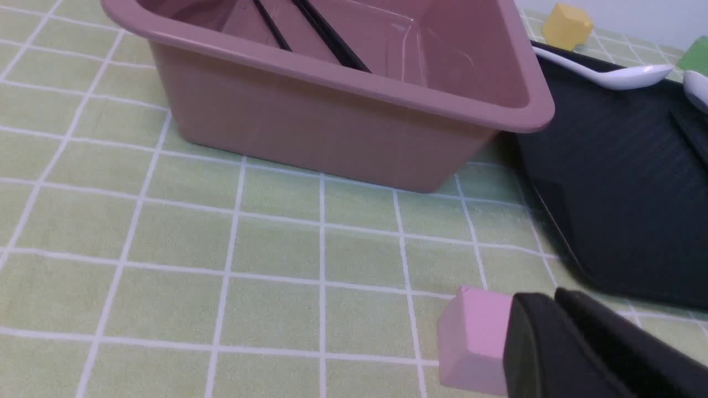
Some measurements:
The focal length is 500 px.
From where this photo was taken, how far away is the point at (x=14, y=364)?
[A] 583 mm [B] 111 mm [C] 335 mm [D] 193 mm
D

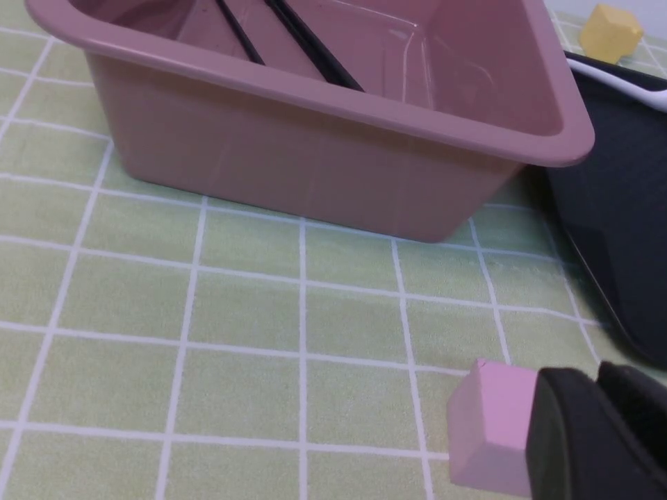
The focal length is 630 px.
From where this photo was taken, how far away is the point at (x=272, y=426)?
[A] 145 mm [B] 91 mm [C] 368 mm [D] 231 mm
D

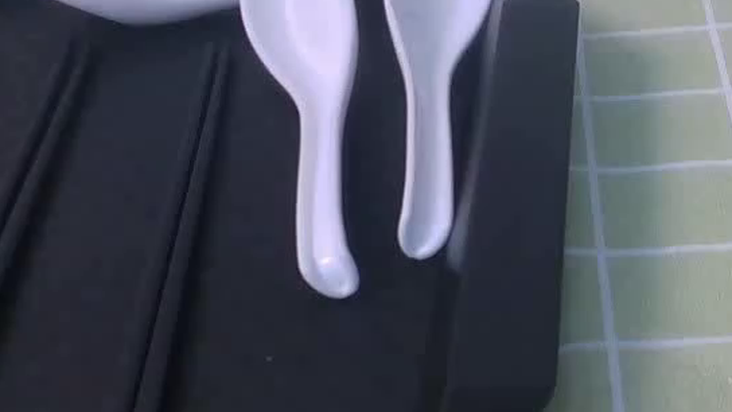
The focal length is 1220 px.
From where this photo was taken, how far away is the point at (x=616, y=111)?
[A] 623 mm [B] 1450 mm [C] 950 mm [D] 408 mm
D

